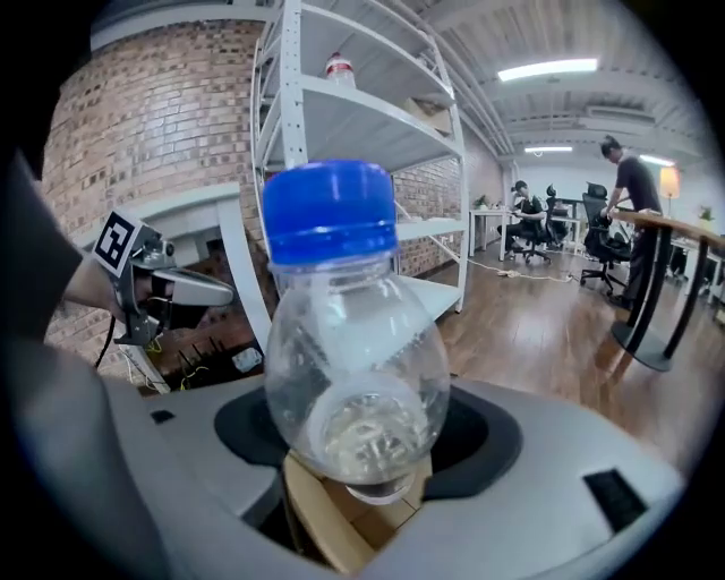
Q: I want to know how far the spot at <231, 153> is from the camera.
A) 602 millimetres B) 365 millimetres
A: A) 602 millimetres
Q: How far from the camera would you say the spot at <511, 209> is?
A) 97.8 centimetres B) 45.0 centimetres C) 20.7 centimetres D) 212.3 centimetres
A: D) 212.3 centimetres
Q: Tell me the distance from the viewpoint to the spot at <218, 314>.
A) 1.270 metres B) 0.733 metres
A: B) 0.733 metres
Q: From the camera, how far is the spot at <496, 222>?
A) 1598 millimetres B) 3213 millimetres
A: B) 3213 millimetres
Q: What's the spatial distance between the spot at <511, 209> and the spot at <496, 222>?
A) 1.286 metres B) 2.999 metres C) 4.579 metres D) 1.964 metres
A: A) 1.286 metres
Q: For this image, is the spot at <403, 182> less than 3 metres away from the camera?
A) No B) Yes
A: B) Yes
